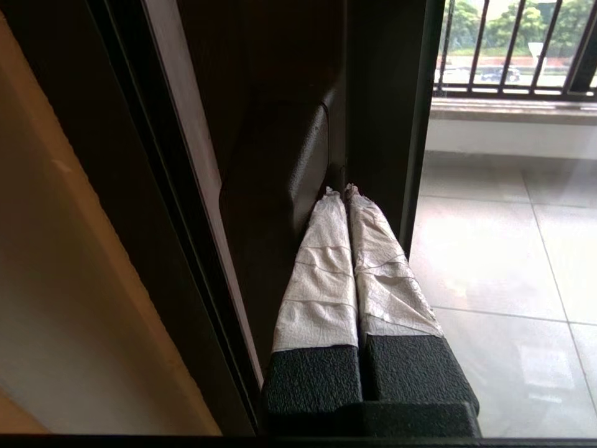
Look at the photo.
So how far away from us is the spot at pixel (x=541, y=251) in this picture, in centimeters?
137.1 cm.
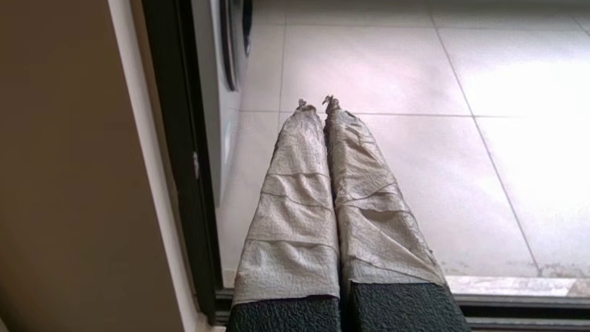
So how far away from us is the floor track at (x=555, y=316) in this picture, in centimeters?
98.1 cm.
